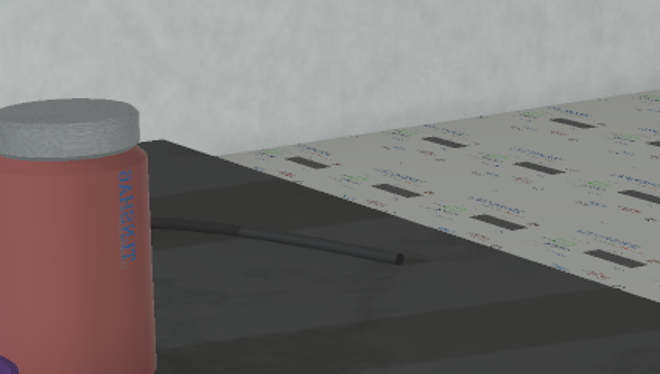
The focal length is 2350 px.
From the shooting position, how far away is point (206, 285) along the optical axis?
112.9 cm

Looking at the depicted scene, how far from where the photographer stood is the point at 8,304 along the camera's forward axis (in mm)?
944

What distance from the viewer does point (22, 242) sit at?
93.3cm

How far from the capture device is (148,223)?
958 millimetres

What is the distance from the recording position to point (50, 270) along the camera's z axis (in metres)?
0.932

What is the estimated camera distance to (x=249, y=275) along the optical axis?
3.765 ft
